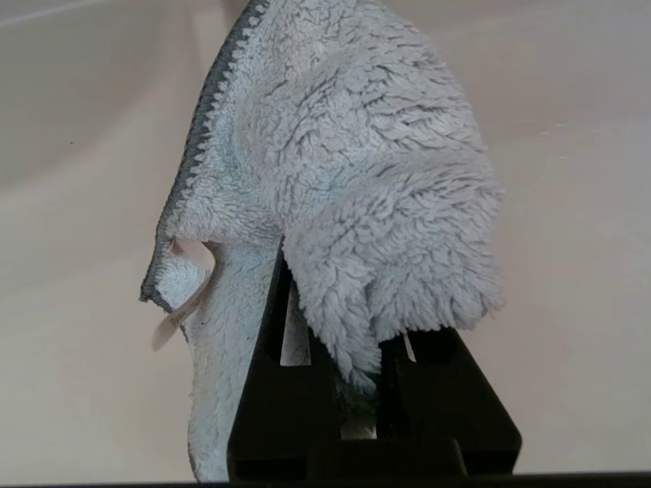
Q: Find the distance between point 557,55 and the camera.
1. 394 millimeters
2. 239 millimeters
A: 2
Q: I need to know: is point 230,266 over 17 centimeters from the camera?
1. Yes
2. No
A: 2
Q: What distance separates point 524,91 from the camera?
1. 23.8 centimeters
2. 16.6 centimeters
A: 1
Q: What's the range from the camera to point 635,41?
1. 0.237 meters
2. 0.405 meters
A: 1
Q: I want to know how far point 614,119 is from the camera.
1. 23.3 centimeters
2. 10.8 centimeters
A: 1
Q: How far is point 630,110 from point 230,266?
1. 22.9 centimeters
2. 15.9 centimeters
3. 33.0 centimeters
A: 1
